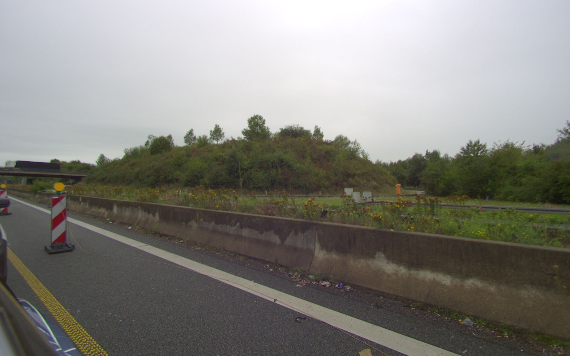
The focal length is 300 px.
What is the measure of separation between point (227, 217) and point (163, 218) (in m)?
3.03

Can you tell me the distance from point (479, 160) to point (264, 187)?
34.1 meters

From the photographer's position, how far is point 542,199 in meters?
26.9

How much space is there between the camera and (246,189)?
57.8 meters

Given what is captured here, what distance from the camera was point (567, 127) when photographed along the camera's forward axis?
2957 centimetres

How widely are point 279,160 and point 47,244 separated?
53456 millimetres

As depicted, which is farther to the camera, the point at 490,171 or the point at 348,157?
the point at 348,157

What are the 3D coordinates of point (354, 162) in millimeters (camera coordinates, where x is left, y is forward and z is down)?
(-17317, 69946, -3263)

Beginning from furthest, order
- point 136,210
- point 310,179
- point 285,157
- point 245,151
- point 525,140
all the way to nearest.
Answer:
point 245,151, point 285,157, point 310,179, point 525,140, point 136,210

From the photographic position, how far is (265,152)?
223ft

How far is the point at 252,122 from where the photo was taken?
77.3 metres

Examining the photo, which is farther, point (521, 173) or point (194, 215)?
point (521, 173)

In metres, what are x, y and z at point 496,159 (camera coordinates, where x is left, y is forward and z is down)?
(-26.55, 36.43, -2.07)

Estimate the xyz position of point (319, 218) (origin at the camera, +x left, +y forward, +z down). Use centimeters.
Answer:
(-68, 512, 70)

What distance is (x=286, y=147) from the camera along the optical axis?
2771 inches

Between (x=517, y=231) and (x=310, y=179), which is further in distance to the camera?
(x=310, y=179)

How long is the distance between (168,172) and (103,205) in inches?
2272

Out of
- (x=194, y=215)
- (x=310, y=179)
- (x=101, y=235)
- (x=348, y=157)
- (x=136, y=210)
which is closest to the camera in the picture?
(x=194, y=215)

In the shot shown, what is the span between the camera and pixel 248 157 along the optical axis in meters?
64.8

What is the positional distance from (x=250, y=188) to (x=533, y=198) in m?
41.7

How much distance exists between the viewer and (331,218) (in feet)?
17.9

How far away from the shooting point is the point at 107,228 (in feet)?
32.1

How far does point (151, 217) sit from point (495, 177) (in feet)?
125
